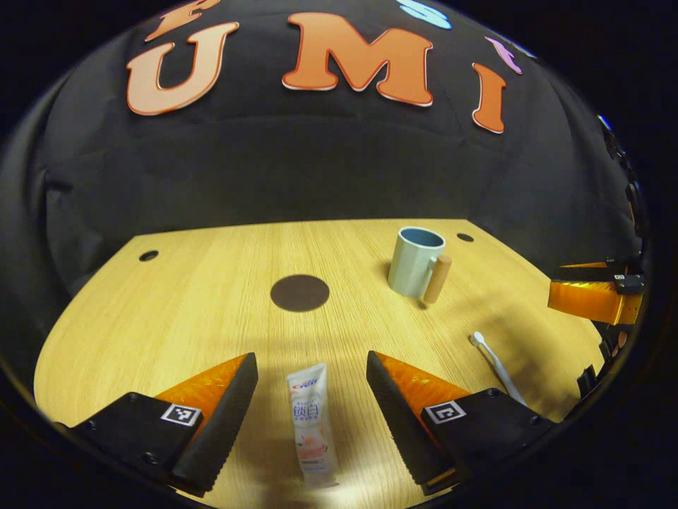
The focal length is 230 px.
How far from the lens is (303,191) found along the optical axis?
0.492 m

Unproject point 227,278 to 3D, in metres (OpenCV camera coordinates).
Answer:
(-0.175, 0.042, 0.322)

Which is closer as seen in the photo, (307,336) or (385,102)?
(307,336)

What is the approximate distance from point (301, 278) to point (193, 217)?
13.73 inches

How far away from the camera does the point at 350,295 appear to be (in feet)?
1.018

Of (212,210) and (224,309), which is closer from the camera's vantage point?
(224,309)

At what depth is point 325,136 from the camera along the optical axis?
0.417m

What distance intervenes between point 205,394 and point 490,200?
30.54 inches

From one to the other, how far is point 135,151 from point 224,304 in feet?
1.521

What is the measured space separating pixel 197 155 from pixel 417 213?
0.575 m

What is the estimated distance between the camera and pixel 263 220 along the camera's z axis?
0.514 metres

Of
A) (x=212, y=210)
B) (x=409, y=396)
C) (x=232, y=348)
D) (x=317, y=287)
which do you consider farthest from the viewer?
(x=212, y=210)

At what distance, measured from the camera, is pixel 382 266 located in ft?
1.265

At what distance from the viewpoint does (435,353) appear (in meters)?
0.222

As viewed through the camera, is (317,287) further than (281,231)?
No

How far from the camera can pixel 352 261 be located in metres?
0.396

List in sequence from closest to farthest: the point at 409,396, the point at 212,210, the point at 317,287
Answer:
the point at 409,396, the point at 317,287, the point at 212,210

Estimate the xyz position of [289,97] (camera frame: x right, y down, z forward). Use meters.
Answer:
(-0.085, -0.355, 0.339)

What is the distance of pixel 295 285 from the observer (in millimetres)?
322

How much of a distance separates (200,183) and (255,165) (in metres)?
0.134

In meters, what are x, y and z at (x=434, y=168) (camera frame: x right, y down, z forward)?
(0.258, -0.255, 0.521)

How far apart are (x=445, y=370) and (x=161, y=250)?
0.565 m

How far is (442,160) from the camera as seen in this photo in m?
0.510
